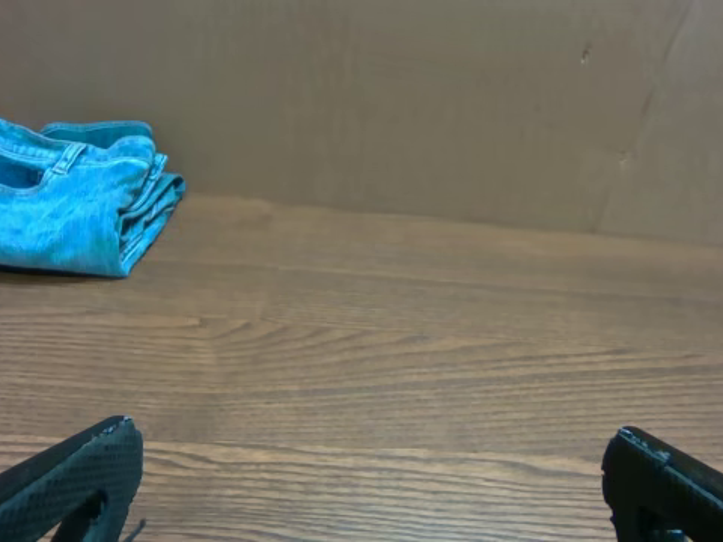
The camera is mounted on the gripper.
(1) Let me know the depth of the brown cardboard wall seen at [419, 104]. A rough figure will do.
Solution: 56 cm
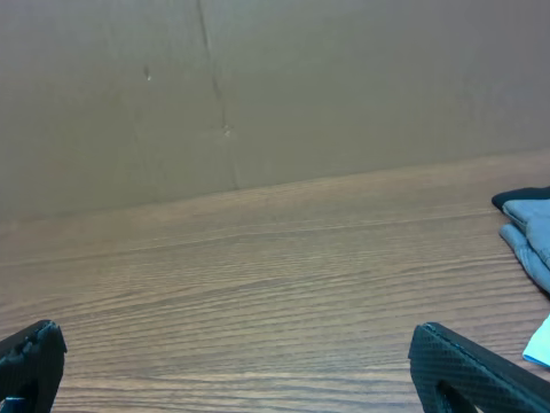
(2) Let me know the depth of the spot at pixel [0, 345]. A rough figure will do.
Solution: 7 cm
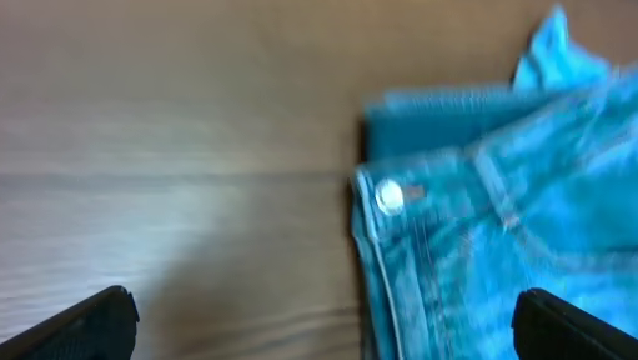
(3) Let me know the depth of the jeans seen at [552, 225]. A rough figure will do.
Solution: 24 cm
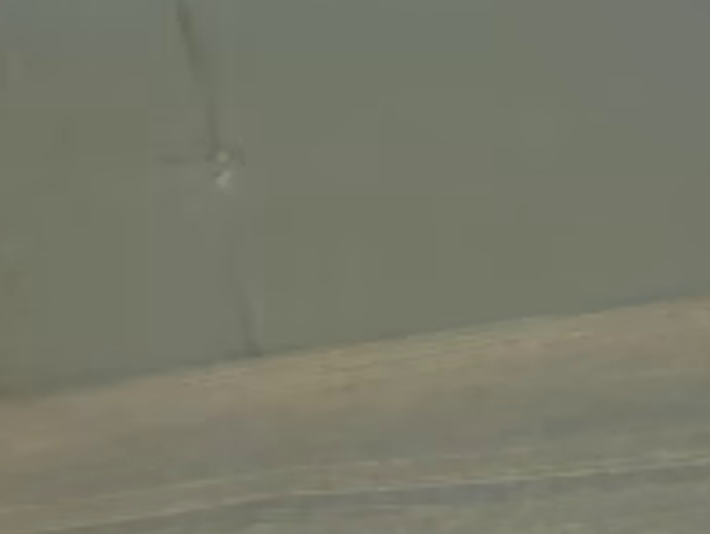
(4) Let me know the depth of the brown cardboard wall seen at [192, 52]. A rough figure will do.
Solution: 58 cm
